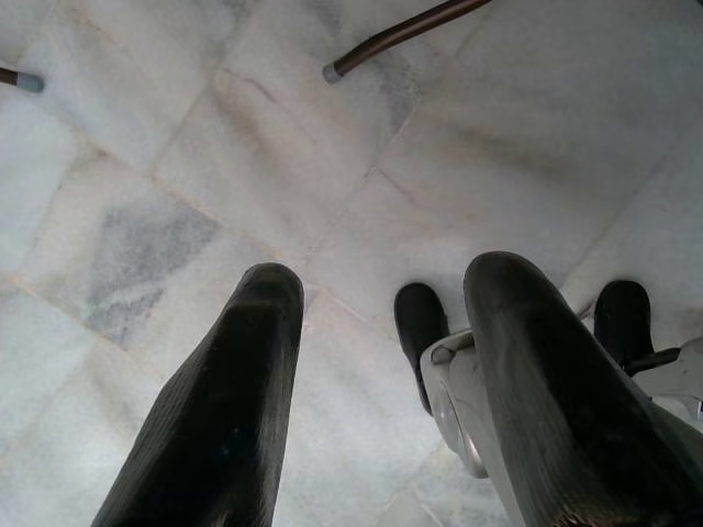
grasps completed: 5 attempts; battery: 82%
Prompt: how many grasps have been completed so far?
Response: 5 attempts

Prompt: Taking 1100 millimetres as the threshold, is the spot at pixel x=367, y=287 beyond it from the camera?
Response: No.

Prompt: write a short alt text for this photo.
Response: a gripper's two fingers pointing down over a marble-look tiled floor.

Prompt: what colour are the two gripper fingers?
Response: they're black.

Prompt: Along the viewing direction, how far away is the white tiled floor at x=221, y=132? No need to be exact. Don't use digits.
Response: Six hundred seventy-eight millimetres.

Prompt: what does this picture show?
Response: it's a view down past two dark gripper fingers to a pale, veined tile floor, with a light-coloured object with dark rounded ends on the right and brown metal legs with grey tips near the top.

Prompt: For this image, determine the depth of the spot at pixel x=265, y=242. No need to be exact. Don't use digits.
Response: Six hundred seventy-one millimetres.

